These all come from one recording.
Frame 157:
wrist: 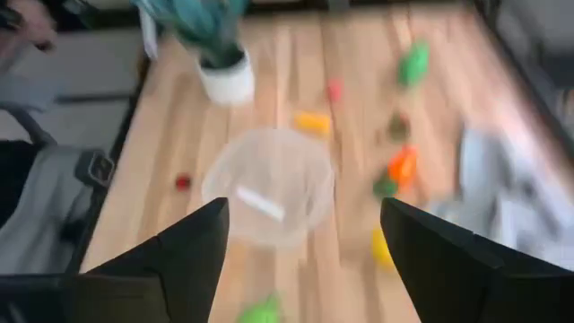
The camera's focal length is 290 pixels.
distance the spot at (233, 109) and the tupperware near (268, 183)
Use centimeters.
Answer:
17cm.
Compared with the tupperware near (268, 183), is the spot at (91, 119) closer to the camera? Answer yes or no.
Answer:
No.
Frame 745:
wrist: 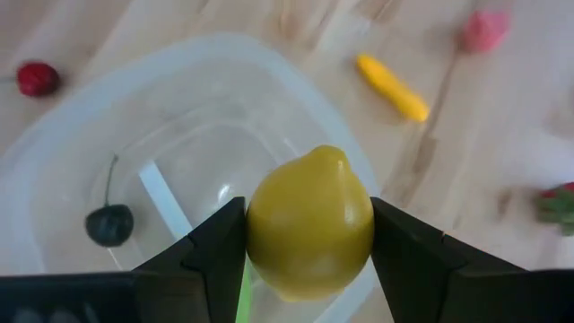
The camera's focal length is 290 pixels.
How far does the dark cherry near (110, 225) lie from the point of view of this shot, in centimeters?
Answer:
17cm.
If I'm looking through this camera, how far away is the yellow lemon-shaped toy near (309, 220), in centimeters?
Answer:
9cm.
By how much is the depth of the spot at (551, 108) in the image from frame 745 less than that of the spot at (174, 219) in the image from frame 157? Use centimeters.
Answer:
22cm.
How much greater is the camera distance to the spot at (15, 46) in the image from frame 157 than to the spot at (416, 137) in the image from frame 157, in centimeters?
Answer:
12cm.
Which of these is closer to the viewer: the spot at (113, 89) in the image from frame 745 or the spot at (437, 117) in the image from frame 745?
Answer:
The spot at (113, 89) in the image from frame 745.
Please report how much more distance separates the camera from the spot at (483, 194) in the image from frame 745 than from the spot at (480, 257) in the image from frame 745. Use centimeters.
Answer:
14cm.
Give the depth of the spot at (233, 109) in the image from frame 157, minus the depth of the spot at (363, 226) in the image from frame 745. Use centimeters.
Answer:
45cm.
